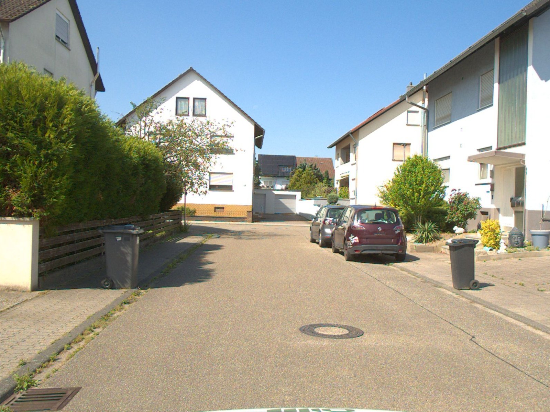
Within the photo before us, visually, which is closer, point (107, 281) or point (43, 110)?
point (43, 110)

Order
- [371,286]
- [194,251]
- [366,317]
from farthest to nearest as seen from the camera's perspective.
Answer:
1. [194,251]
2. [371,286]
3. [366,317]

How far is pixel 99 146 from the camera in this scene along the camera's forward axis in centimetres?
1070

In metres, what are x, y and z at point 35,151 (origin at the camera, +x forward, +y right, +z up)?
(8.76, -3.76, 0.81)

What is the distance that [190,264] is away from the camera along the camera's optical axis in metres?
14.0

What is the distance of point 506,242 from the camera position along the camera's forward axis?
1710 cm

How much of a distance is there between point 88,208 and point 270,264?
4.77 metres

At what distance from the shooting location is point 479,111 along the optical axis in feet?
72.4

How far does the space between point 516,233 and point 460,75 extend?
998 centimetres

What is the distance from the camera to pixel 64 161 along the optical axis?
362 inches

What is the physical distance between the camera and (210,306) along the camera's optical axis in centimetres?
836

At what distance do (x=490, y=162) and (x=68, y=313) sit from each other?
629 inches

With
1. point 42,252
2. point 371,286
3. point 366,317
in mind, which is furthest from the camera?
point 371,286

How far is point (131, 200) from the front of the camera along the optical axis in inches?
620

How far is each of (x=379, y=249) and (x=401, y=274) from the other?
8.37ft

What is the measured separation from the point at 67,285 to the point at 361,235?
28.4ft

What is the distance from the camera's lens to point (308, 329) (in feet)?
22.5

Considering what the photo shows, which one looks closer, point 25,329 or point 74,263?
point 25,329

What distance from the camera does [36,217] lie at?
29.9ft

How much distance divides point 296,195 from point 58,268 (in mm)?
53570

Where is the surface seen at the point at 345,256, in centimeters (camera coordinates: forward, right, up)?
(1713, 218, -150)

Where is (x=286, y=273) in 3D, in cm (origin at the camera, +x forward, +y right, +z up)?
(1240, 25, -143)
